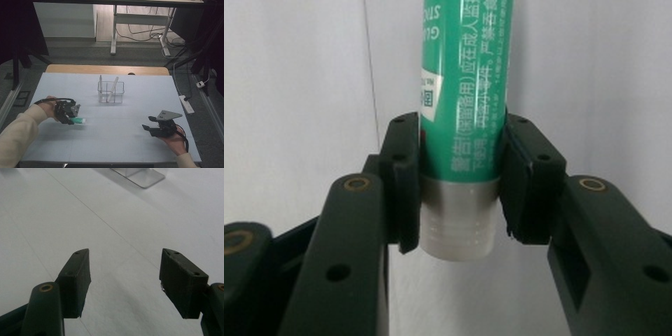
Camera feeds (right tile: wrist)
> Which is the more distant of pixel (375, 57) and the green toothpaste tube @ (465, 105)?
Pixel (375, 57)
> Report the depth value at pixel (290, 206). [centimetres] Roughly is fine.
14 centimetres
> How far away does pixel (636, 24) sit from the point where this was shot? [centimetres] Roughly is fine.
13 centimetres
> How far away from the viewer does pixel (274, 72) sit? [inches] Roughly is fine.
5 inches
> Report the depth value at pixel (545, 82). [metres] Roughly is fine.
0.13 metres
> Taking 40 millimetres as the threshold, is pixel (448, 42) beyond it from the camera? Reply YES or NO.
YES
